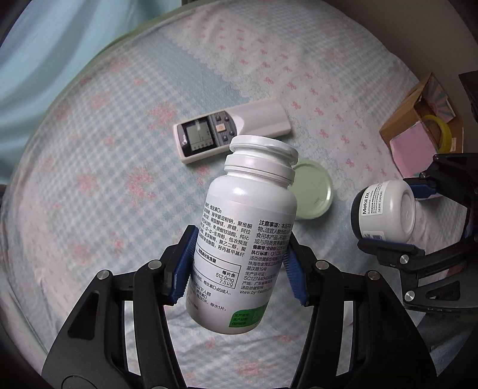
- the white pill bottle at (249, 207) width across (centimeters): 4
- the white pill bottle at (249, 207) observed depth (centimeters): 8
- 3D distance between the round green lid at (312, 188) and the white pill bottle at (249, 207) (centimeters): 15
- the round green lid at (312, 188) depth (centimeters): 20
